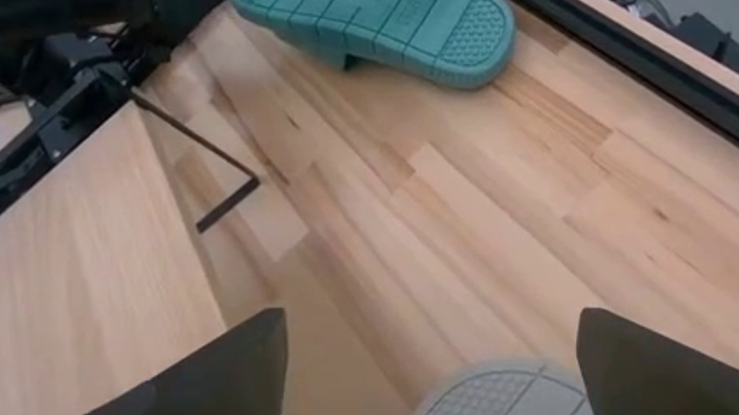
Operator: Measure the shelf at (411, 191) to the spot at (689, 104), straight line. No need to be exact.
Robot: Approx. 0.20 m
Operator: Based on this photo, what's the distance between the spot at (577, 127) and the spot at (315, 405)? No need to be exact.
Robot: Approx. 0.28 m
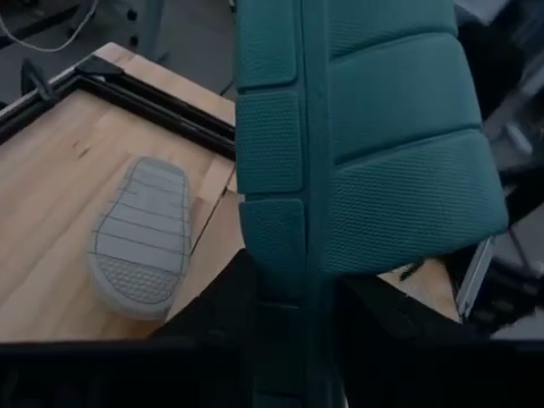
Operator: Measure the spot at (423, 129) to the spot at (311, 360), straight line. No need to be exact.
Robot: Approx. 0.06 m
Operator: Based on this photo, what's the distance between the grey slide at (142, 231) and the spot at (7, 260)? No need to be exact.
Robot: Approx. 0.14 m
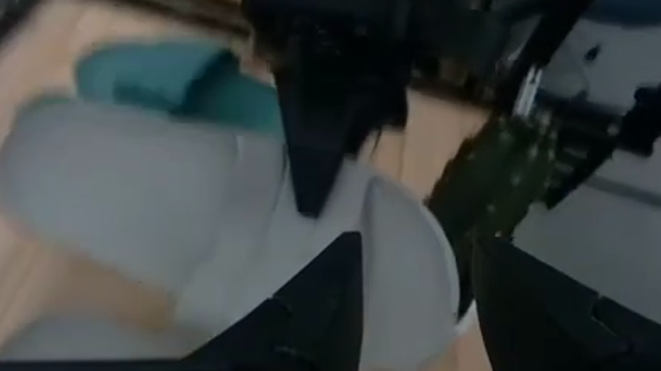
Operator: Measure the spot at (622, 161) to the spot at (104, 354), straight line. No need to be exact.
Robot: Approx. 2.23 m
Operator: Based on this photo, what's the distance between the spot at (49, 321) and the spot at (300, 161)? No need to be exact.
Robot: Approx. 0.25 m
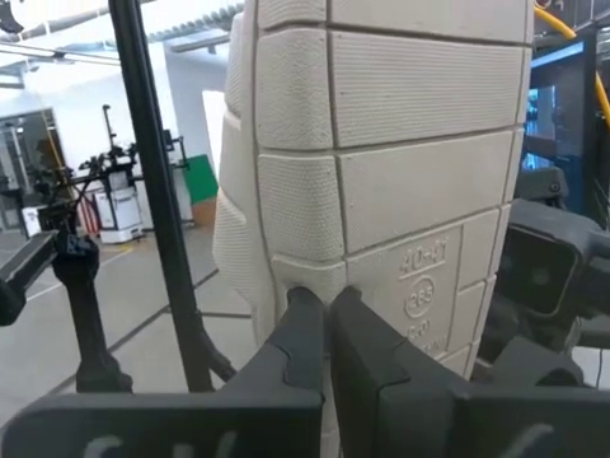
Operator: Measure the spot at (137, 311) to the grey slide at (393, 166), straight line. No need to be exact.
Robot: Approx. 3.89 m
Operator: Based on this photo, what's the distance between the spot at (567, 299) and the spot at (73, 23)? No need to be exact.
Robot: Approx. 5.80 m
